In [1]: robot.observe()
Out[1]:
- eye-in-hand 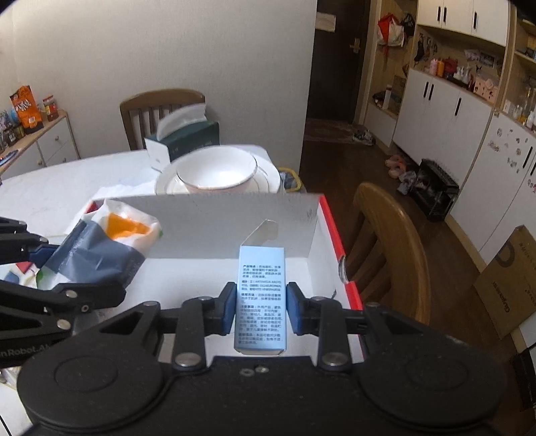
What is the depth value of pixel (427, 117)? I'd estimate 156.3 centimetres.
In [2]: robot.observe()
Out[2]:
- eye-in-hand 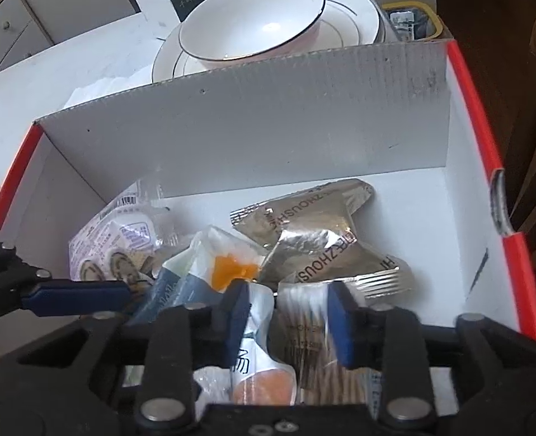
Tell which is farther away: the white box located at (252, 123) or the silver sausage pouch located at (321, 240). The farther one is the white box.
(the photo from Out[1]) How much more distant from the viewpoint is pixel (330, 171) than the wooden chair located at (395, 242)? It's 158.2 centimetres deeper.
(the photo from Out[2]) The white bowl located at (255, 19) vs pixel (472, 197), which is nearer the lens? That's pixel (472, 197).
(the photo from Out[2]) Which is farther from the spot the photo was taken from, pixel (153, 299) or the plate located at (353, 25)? My answer is the plate located at (353, 25).
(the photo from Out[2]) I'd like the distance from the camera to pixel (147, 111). About 24.9 centimetres from the camera.
